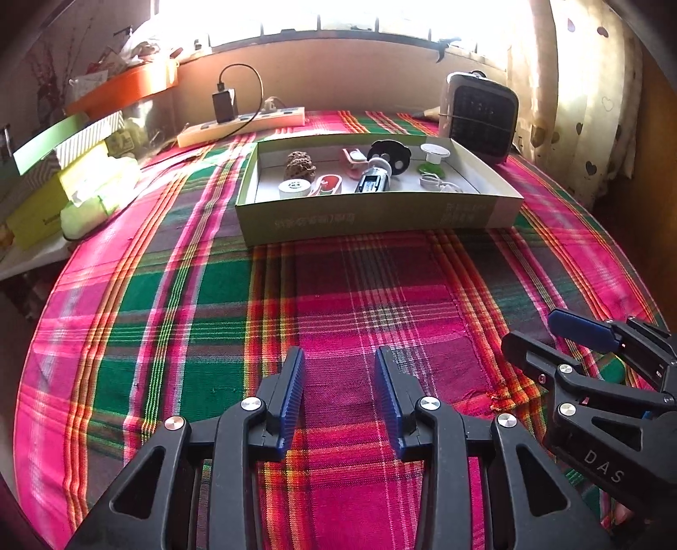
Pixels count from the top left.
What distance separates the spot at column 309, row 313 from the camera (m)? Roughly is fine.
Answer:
0.15 m
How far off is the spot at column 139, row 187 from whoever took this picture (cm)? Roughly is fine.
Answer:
27 cm
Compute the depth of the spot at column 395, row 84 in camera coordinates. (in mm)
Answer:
493 mm
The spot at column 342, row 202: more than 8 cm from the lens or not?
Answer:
yes
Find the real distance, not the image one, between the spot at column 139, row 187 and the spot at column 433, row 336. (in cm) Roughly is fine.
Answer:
40 cm
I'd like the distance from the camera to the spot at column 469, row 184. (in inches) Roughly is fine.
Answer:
10 in
